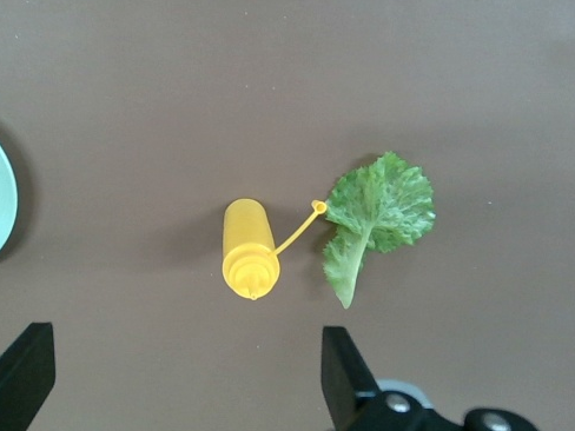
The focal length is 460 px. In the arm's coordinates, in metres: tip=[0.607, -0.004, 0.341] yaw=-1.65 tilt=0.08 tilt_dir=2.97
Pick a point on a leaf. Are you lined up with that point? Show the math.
Leaf: pixel (374, 218)
Where the gripper would land: (211, 165)
Error right in the image ≈ 0.175 m
Error up in the image ≈ -0.056 m
Image right, in the arm's axes = (cos(yaw), sin(yaw)) = (cos(-1.65), sin(-1.65)) = (-0.079, -0.997)
Image up, in the arm's axes = (-sin(yaw), cos(yaw)) = (0.997, -0.079)
Move = error right · image right + error up · image up = 0.175 · (-0.079, -0.997) + (-0.056) · (0.997, -0.079) = (-0.070, -0.170) m
Goal = tip + move = (0.607, -0.004) + (-0.070, -0.170) = (0.537, -0.174) m
Length of the move = √((-0.070)² + (-0.170)²) = 0.184 m
Lined up (within 0.02 m)? 0.184 ≥ 0.02, so no
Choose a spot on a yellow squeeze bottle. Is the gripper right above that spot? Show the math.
Yellow squeeze bottle: pixel (251, 246)
Where the gripper would land: (211, 165)
Error right in the image ≈ 0.036 m
Error up in the image ≈ -0.044 m
Image right, in the arm's axes = (cos(yaw), sin(yaw)) = (cos(-1.65), sin(-1.65)) = (-0.079, -0.997)
Image up, in the arm's axes = (-sin(yaw), cos(yaw)) = (0.997, -0.079)
Move = error right · image right + error up · image up = 0.036 · (-0.079, -0.997) + (-0.044) · (0.997, -0.079) = (-0.047, -0.032) m
Goal = tip + move = (0.607, -0.004) + (-0.047, -0.032) = (0.560, -0.036) m
Length of the move = √((-0.047)² + (-0.032)²) = 0.057 m
Lined up (within 0.02 m)? 0.057 ≥ 0.02, so no
